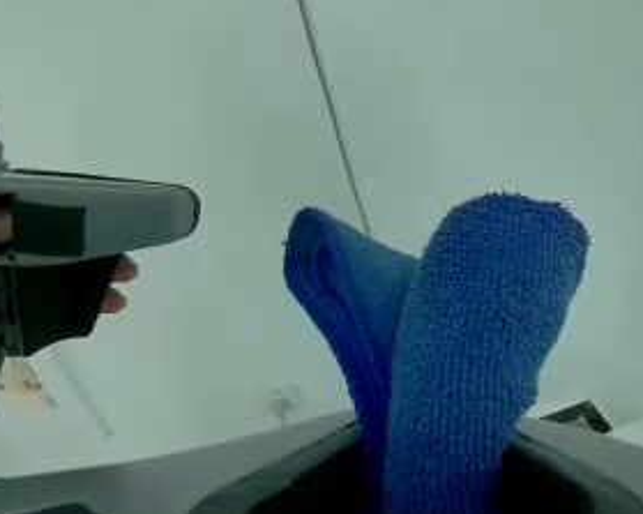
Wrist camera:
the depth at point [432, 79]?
approx. 21.1 inches
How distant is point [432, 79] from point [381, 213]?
approx. 10.2 inches
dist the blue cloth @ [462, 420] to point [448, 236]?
approx. 1.8 inches
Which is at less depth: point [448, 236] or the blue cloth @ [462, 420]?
the blue cloth @ [462, 420]
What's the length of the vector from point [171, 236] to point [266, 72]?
approx. 18.8 inches
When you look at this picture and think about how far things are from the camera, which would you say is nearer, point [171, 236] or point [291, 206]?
point [171, 236]
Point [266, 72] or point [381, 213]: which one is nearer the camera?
point [266, 72]
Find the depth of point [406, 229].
approx. 26.0 inches
